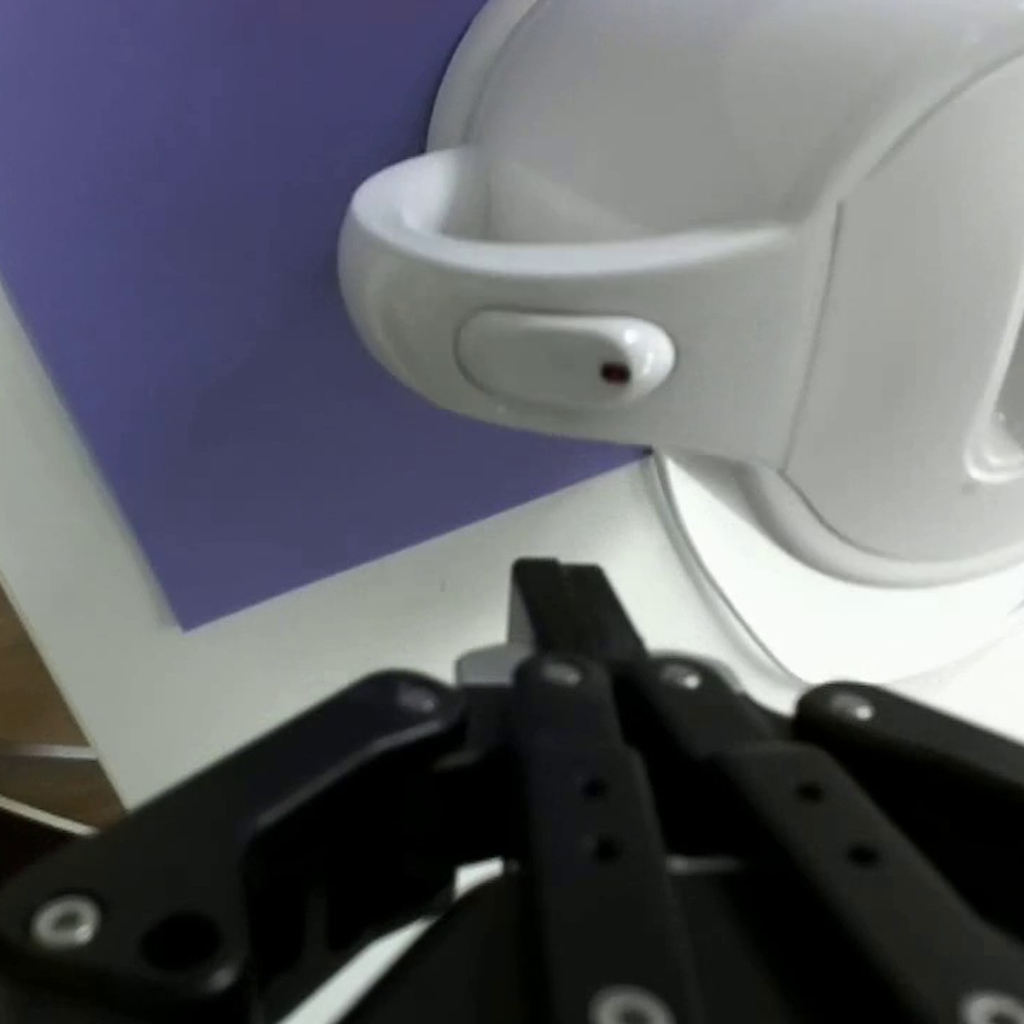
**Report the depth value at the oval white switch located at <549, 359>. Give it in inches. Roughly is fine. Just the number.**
7

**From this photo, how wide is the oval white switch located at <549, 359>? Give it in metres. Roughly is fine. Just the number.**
0.02

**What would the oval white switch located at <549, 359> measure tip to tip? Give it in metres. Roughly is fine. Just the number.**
0.04

